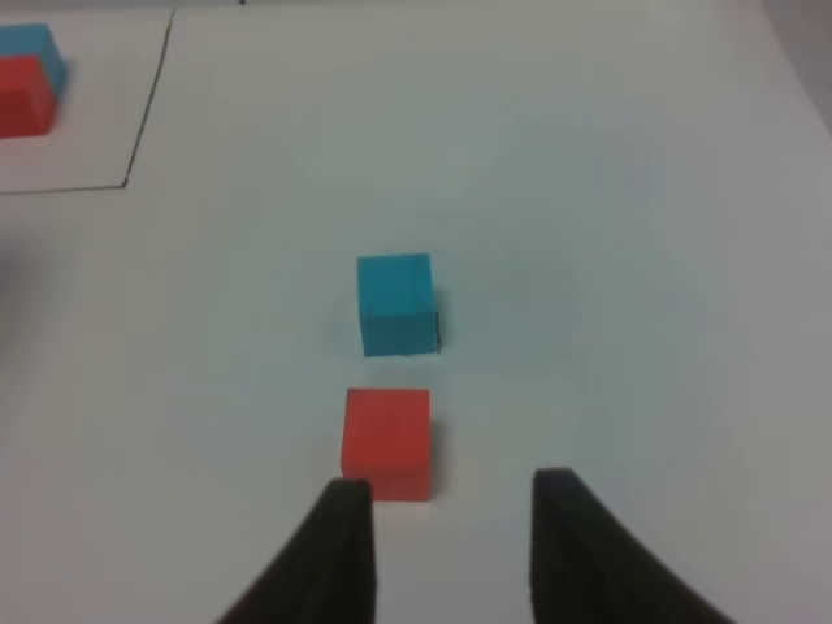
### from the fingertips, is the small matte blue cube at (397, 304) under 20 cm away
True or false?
false

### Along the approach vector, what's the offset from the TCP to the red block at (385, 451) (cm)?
It's 21.3 cm.

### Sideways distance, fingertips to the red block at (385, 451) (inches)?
It comes to 0.7 in to the left.

